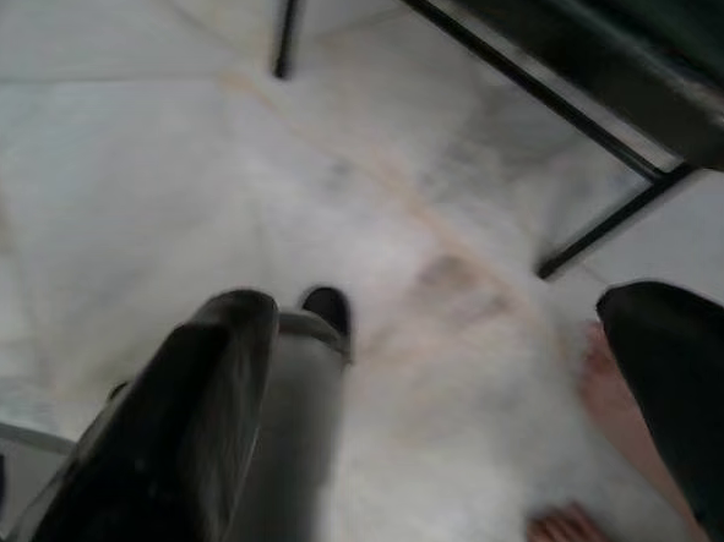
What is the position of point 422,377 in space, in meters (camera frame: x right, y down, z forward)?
(0.074, 0.132, 0.617)

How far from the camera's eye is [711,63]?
18.2 centimetres

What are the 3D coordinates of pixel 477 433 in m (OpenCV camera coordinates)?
(0.142, 0.201, 0.614)

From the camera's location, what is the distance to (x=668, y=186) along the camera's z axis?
1.441 feet

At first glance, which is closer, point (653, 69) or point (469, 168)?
point (653, 69)

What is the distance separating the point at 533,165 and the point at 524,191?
0.112 ft

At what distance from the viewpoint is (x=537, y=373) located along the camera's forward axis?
2.006ft

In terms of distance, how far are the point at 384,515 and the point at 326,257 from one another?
33.0cm

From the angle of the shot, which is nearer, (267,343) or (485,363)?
(267,343)

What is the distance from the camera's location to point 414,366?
0.617 m

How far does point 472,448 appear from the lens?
24.21 inches

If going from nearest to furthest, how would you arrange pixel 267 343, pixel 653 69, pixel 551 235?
pixel 267 343, pixel 653 69, pixel 551 235

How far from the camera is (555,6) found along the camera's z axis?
0.190m

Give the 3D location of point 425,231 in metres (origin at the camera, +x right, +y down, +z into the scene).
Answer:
(0.079, -0.049, 0.616)

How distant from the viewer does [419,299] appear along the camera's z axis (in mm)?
617

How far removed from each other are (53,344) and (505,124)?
637 mm

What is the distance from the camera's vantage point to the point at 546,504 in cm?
61.2

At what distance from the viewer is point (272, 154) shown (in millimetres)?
621

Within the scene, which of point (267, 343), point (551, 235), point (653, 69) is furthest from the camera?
point (551, 235)

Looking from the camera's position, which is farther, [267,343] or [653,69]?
[653,69]

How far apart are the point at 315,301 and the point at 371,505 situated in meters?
0.265

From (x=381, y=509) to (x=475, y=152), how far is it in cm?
46.1

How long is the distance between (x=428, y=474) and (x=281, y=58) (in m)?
0.543
